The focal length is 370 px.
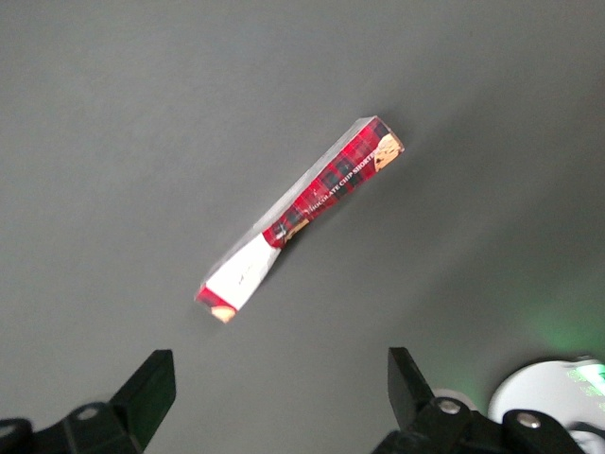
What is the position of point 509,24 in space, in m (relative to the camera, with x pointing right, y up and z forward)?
(0.211, 0.214, 0.376)

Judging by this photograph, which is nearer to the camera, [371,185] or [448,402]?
[448,402]

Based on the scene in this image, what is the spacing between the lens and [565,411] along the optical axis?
0.45 m

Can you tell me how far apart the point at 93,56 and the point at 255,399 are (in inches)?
17.53

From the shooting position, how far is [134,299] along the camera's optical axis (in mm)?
435

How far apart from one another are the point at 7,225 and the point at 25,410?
0.25 metres

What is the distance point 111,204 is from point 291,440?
0.40 metres

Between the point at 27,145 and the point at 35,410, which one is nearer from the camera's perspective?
the point at 27,145

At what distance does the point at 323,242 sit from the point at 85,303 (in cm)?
29.1

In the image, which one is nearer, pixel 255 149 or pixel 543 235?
pixel 255 149

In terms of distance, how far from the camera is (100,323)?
1.445ft

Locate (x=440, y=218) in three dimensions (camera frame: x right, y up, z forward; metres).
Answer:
(0.161, 0.016, 0.438)

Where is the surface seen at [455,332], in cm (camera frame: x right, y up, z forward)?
(20.0, -13.4, 48.8)

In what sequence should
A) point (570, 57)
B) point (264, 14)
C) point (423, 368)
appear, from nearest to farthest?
point (264, 14) < point (570, 57) < point (423, 368)

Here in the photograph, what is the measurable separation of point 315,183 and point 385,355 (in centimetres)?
29.0

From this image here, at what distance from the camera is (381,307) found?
469 mm

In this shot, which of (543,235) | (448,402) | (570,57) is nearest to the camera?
(448,402)

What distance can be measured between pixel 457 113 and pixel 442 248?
0.516 feet

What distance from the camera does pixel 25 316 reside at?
43.0cm

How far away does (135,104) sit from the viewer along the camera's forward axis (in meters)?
0.37

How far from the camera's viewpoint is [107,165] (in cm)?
38.5

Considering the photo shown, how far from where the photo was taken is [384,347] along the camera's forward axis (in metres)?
0.49

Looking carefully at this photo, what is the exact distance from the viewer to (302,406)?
50.6 centimetres
